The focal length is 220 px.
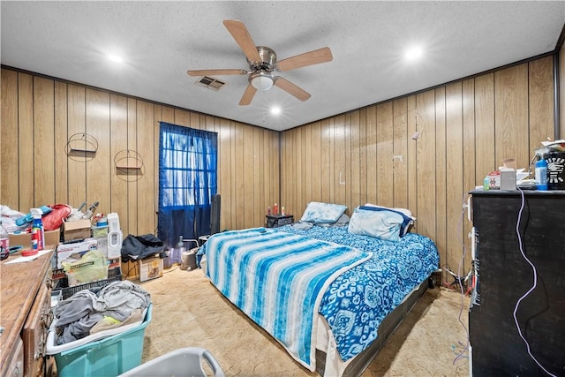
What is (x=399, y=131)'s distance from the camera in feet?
10.3

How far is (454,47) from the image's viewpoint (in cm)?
203

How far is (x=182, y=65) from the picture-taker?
2.36 metres

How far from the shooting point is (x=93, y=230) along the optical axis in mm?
2625

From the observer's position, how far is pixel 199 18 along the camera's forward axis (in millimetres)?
1714

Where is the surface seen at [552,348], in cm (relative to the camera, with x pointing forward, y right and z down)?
(106, 129, 77)

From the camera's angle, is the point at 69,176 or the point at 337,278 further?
the point at 69,176

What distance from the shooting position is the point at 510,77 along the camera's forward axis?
91.9 inches

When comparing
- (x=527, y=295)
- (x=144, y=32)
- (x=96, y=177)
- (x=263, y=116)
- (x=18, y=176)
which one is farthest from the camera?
(x=263, y=116)

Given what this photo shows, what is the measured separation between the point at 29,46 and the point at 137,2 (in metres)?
1.37

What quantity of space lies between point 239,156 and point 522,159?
12.8 ft

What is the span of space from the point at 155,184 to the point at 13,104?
1.61 meters

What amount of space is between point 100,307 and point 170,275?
6.07 ft

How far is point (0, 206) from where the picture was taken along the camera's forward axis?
205 centimetres

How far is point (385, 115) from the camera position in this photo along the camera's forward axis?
130 inches

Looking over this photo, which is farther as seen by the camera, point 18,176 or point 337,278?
point 18,176

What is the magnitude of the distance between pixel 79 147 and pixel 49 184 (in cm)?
53

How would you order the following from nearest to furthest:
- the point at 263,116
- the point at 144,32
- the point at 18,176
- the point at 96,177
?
the point at 144,32 < the point at 18,176 < the point at 96,177 < the point at 263,116

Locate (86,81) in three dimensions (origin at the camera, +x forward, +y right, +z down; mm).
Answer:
(2691, -2399, -1305)

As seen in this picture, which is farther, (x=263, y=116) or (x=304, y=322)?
(x=263, y=116)

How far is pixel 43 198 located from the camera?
2.54 m

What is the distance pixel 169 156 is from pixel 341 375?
3406 mm

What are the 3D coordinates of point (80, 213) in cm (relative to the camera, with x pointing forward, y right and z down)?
(256, -235, 29)
